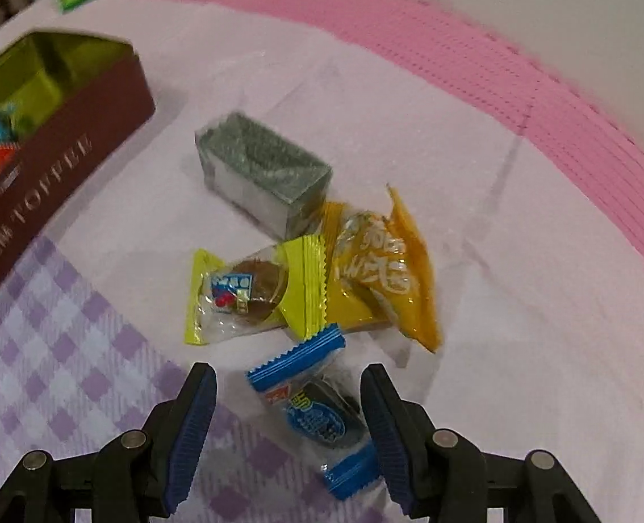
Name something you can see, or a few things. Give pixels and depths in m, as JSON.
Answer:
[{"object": "yellow-green wrapped candy", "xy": [253, 288], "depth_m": 0.142}, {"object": "grey box", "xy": [264, 169], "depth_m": 0.138}, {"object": "orange packet", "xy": [381, 266], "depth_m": 0.131}, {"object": "blue-wrapped candy", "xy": [318, 413], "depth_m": 0.119}, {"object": "toffee tin", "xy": [6, 192], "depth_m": 0.122}, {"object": "worktop", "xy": [489, 294], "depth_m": 0.160}]

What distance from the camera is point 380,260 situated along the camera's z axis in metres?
0.132

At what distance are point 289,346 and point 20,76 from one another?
333 mm

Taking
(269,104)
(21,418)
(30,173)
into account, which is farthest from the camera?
(269,104)

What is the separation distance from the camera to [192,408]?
83 mm

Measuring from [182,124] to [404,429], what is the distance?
7.66 inches

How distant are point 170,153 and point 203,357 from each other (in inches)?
4.53

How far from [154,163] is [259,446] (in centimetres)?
15.4

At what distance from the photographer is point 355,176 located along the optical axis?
180 mm

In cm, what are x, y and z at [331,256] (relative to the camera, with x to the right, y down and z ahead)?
(0.4, -0.2, 14.0)

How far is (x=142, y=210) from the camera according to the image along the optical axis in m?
0.160

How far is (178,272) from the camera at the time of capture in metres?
0.149

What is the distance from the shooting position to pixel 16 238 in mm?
136

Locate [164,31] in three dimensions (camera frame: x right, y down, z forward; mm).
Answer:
(-130, -204, 235)

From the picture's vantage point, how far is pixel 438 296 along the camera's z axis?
0.156 m

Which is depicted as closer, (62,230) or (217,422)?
(217,422)

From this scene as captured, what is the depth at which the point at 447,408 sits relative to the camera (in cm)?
13.6

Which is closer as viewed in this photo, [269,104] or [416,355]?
[416,355]
